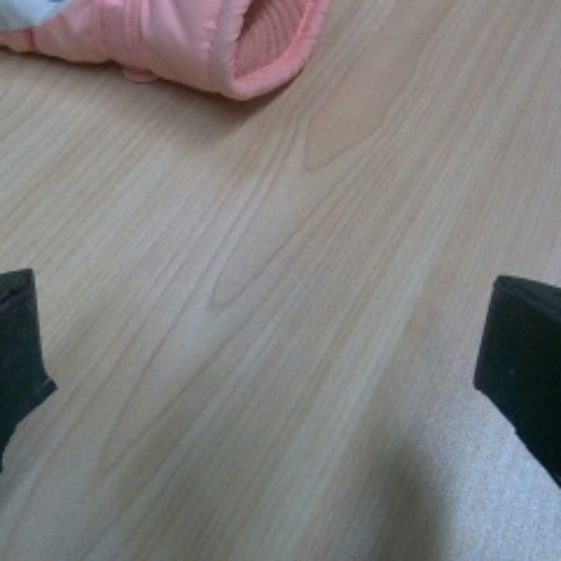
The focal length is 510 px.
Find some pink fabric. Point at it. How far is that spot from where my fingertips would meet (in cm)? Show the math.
Where the fingertips would meet: at (255, 314), depth ~ 11.4 cm
Pink fabric: at (227, 47), depth ~ 15.8 cm
Forward = object depth - fingertip depth = 15.8 - 11.4 = 4.4 cm
Right of the fingertips ~ -0.5 cm
Down from the fingertips ~ -8.0 cm
Distance = sqrt(forward**2 + right**2 + down**2) = sqrt(4.4**2 + (-0.5)**2 + (-8.0)**2) = 9.1 cm
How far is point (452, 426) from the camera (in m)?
0.117
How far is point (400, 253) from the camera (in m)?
0.144
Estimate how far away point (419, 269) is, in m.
0.141
